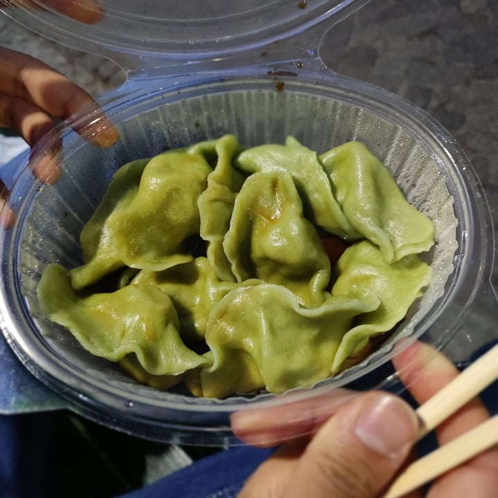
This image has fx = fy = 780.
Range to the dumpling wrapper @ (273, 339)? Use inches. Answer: Roughly 10.8 in.
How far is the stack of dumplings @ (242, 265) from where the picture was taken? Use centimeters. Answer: 30.0 cm, roughly.
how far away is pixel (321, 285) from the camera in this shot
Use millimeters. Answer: Estimated at 293 mm.
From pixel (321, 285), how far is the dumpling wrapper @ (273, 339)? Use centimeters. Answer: Best guess: 3.2 cm.
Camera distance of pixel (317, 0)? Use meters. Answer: Somewhere near 0.303 m.
